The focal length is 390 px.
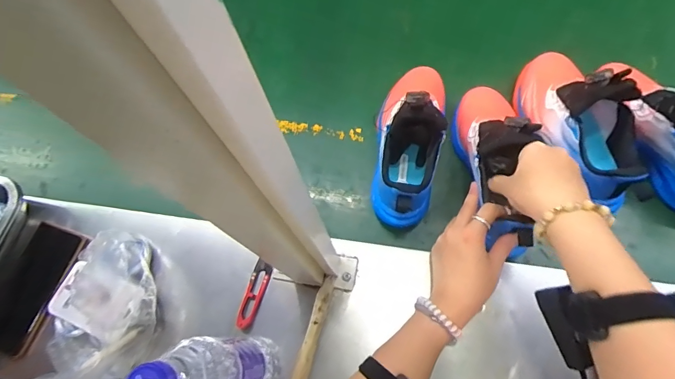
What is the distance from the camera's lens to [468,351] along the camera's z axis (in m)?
0.462

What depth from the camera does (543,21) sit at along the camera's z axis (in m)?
0.630

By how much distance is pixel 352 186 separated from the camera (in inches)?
21.95

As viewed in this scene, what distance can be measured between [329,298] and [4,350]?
49.7 cm

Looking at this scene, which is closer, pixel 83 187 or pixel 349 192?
pixel 349 192

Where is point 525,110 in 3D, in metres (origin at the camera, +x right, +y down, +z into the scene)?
(0.258, -0.108, 0.536)

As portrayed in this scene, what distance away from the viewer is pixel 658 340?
275mm

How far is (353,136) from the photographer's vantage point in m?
0.590

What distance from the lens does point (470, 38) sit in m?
0.632

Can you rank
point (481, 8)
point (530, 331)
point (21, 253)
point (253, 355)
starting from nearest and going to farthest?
point (253, 355), point (530, 331), point (21, 253), point (481, 8)

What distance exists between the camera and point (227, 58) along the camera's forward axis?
128 millimetres

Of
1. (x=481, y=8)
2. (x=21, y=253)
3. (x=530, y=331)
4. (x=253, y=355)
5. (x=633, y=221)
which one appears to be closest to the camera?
(x=253, y=355)

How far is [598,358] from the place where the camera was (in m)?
0.302

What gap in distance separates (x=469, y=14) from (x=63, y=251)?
745mm

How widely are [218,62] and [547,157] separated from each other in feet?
1.146

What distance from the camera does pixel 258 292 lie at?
0.492 metres

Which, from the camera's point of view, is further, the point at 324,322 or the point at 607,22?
the point at 607,22

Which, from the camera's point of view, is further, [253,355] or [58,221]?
[58,221]

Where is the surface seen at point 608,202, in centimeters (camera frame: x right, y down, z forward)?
(33.2, 1.6, 47.9)

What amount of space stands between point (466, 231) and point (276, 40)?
45.5 centimetres

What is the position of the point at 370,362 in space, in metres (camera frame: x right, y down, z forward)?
(0.035, 0.185, 0.418)

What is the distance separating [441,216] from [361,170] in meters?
0.128

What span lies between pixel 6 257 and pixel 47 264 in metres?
0.049
